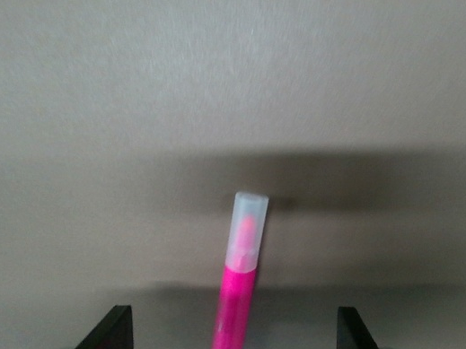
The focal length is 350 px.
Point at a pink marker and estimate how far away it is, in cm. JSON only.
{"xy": [234, 322], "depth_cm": 16.8}
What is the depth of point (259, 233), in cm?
16.4
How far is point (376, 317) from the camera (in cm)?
17.6
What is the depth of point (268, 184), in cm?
16.5
